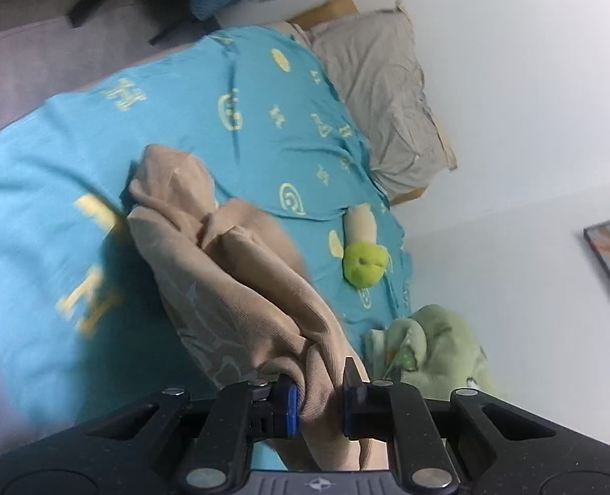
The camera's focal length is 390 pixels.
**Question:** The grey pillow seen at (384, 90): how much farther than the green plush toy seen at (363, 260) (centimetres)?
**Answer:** approximately 33.6 cm

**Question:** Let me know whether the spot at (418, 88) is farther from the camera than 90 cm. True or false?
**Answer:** true

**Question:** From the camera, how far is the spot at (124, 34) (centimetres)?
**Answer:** approximately 96.0 cm

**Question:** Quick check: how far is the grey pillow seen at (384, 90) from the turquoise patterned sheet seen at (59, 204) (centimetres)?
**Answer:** approximately 115.3 cm

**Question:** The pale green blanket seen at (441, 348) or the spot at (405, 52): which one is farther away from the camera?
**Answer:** the spot at (405, 52)

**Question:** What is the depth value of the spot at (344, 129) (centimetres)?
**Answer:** approximately 113.4 cm

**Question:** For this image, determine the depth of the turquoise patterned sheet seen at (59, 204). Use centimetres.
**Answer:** approximately 28.0 cm

